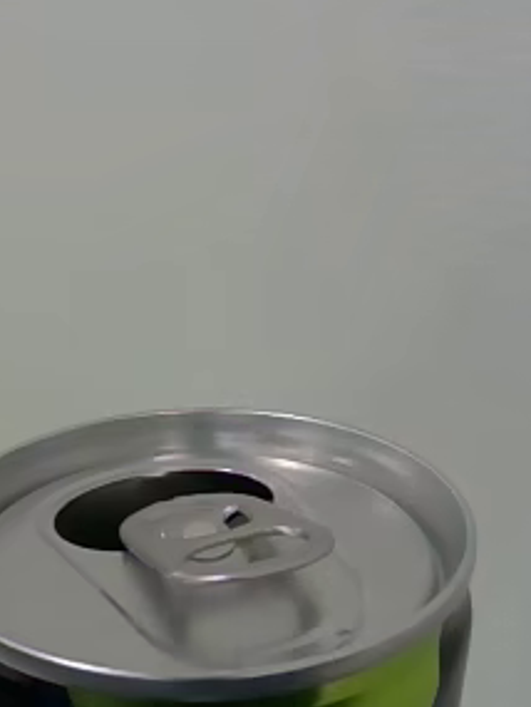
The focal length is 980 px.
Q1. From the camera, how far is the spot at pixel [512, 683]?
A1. 26.7cm

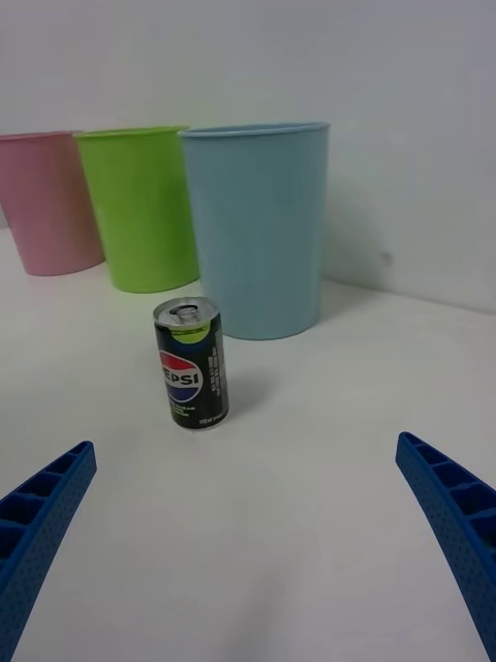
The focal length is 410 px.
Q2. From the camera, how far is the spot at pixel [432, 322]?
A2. 49.0cm

